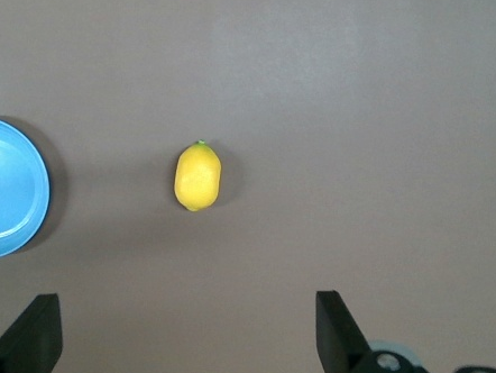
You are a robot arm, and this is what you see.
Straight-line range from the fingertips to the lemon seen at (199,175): 39 cm.
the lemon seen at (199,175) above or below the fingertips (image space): Above.
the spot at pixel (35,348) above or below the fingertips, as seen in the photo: Below.
